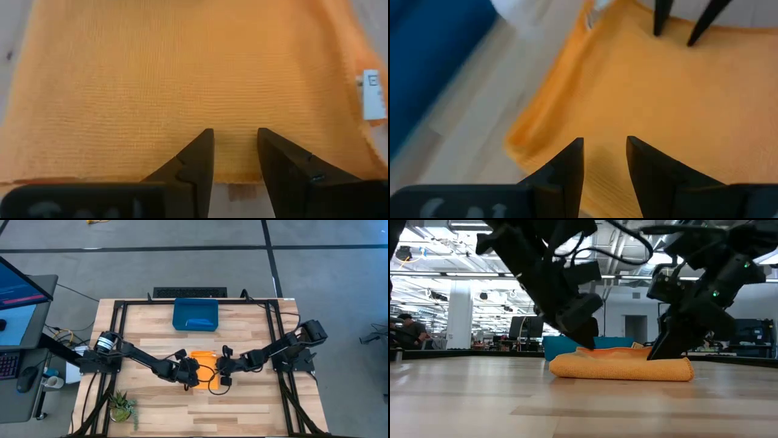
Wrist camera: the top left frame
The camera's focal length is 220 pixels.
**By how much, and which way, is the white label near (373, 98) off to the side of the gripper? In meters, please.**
0.081 right

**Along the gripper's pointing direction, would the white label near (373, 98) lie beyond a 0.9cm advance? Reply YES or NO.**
YES.

